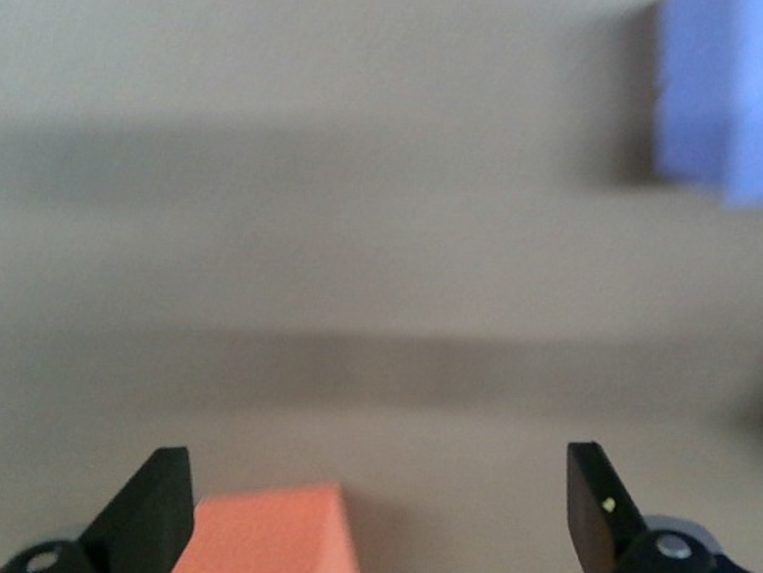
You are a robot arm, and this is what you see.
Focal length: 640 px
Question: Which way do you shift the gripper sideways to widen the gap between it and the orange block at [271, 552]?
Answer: Right

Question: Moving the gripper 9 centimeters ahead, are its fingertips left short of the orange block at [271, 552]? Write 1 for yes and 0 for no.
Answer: 0

